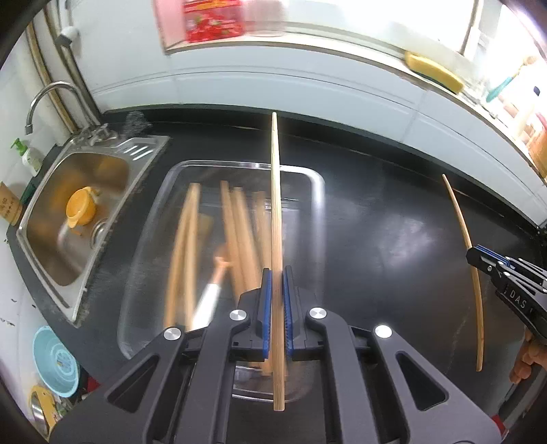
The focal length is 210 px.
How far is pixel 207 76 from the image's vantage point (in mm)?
299

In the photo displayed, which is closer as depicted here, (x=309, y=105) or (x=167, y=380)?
(x=167, y=380)

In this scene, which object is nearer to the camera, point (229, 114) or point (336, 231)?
point (336, 231)

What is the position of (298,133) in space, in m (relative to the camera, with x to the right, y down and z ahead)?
(0.045, -0.161, 0.358)

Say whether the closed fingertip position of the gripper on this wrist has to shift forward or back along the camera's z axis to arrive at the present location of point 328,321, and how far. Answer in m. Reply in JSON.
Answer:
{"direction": "back", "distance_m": 0.057}

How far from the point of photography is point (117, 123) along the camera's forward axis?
41.3 centimetres

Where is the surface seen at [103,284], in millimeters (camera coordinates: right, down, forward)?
(-255, 94, 229)

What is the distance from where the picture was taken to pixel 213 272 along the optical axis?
24.4cm

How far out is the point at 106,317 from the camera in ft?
0.678

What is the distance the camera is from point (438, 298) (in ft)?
0.734

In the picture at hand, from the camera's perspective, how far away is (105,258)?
0.249 m

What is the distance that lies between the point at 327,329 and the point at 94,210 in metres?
0.713

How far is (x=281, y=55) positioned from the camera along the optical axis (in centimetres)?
24.4

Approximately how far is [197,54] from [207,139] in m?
0.168

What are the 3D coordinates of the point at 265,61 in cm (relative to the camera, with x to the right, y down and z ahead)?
(-1.3, -25.0, 26.0)

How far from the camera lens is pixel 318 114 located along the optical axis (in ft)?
1.067

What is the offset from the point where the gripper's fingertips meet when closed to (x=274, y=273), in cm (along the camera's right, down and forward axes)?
(0.1, -0.5, -1.1)

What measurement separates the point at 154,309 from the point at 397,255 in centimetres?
33.4

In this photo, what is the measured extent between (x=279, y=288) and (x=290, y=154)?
274mm

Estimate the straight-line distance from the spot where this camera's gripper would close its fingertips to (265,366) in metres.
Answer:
0.134

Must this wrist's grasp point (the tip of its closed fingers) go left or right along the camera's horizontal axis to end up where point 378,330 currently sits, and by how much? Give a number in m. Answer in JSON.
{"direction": "right", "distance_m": 0.040}

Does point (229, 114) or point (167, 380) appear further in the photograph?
point (229, 114)

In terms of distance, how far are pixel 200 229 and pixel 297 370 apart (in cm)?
21.0

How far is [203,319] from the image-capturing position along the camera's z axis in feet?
0.688

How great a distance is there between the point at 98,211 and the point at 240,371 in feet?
2.015

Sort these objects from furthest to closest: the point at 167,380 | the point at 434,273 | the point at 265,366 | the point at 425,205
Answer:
the point at 425,205, the point at 434,273, the point at 265,366, the point at 167,380

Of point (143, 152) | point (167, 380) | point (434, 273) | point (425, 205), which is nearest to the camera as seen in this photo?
point (167, 380)
